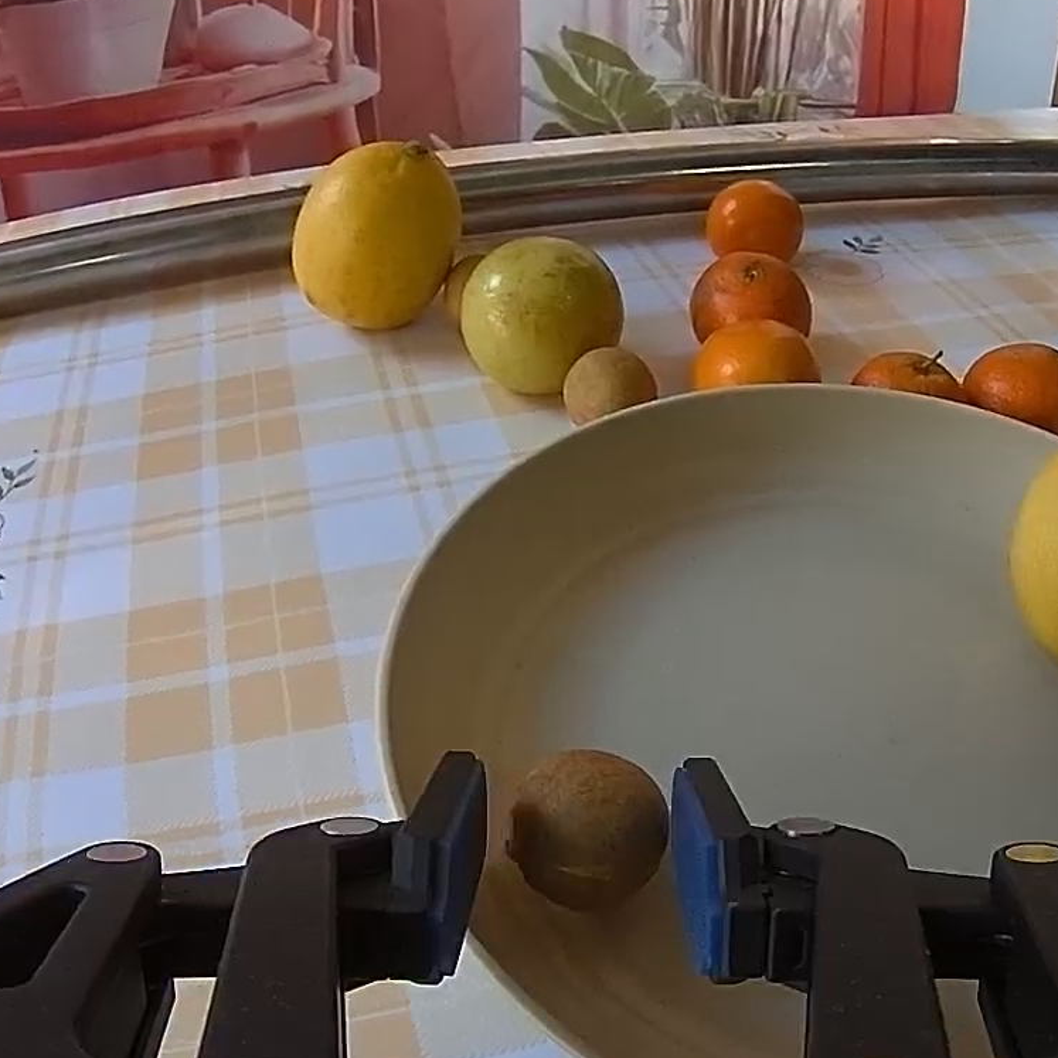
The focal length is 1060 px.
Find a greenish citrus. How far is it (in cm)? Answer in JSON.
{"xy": [540, 312], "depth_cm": 29.4}
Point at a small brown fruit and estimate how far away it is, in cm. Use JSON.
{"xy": [589, 829], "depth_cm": 14.4}
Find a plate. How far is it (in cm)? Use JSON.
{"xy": [735, 550], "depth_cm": 25.2}
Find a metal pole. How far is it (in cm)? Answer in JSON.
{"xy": [877, 167], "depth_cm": 43.2}
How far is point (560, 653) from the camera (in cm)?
22.4
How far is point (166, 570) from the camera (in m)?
0.26
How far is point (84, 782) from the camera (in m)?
0.20
